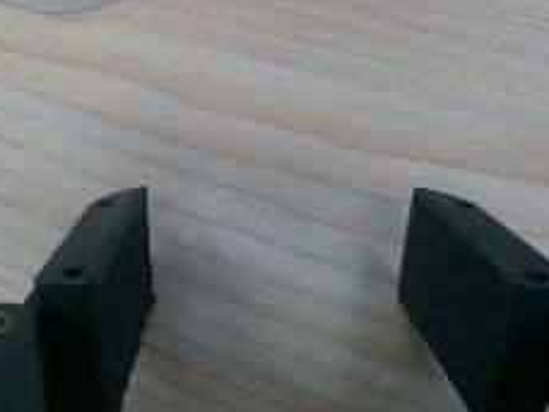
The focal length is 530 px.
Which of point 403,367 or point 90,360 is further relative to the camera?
point 403,367

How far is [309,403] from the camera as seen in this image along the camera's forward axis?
0.101 meters

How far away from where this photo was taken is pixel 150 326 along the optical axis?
10.5 centimetres

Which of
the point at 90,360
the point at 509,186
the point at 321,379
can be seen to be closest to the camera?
the point at 90,360

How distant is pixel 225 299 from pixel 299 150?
0.041m

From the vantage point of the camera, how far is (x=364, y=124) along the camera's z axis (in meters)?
0.132

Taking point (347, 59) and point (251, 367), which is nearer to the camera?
point (251, 367)

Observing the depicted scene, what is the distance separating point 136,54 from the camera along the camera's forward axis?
138 millimetres

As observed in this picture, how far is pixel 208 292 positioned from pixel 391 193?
4.8cm

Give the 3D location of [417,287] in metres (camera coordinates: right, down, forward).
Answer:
(0.024, 0.014, 0.093)

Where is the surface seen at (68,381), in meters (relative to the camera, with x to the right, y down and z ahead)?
(-0.028, 0.024, 0.068)

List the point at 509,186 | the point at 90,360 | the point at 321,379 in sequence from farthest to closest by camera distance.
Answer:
the point at 509,186 → the point at 321,379 → the point at 90,360

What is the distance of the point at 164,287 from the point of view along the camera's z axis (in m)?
0.109

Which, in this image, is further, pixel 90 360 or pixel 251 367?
pixel 251 367

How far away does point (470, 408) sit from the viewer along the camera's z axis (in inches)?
3.03

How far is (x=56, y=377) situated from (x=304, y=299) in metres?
0.055

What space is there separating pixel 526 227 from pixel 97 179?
0.321 feet

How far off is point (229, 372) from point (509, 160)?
82 millimetres

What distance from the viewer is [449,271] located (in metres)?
0.082

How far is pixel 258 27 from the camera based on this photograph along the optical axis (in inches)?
5.69

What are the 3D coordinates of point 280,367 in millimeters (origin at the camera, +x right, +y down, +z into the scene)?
(1, 32, 104)

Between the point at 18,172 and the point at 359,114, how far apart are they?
84 mm

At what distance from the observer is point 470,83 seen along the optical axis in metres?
0.140
